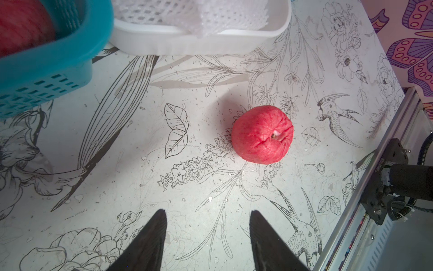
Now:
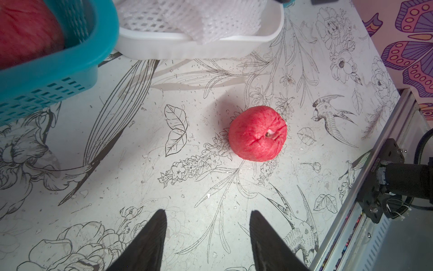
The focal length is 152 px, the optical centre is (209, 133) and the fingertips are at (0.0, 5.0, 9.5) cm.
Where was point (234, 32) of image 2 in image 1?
[236, 27]
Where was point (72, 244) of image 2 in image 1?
[66, 251]
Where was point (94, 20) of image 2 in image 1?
[85, 10]
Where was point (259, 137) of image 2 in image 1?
[265, 139]
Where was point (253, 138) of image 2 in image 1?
[259, 140]
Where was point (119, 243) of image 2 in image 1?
[116, 250]
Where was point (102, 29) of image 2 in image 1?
[94, 19]
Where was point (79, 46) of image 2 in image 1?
[68, 38]
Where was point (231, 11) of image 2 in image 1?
[236, 3]
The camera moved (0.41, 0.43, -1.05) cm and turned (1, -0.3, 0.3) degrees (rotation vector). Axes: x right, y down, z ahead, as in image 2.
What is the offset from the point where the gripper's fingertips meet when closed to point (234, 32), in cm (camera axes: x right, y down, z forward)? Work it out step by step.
Match in image 1: (236, 27)
Lens distortion: small
Corrected for the turn = (236, 27) rotated by (-1, 0.3, -0.3) degrees = (236, 31)
Shift in x = 236 - 234 = 2 px, too small to triangulate
Estimated depth ~ 16.4 cm
Right of the camera ~ 2.8 cm
Down from the camera ~ -10.2 cm
From the fingertips = (right, down, depth) - fingertips = (2.8, -10.2, 16.4) - (0.0, 5.0, 9.5) = (2.8, -15.2, 6.9) cm
Between the fingers? no
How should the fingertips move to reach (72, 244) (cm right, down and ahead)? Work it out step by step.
Match in image 1: (66, 251)
Lens distortion: small, but non-square pixels can throw off triangulation
Estimated depth ~ 16.0 cm
Right of the camera ~ -14.5 cm
Down from the camera ~ 11.0 cm
From the fingertips = (right, down, depth) - fingertips = (-14.5, 11.0, 16.0) - (0.0, 5.0, 9.5) = (-14.5, 6.0, 6.5) cm
Between the fingers? no
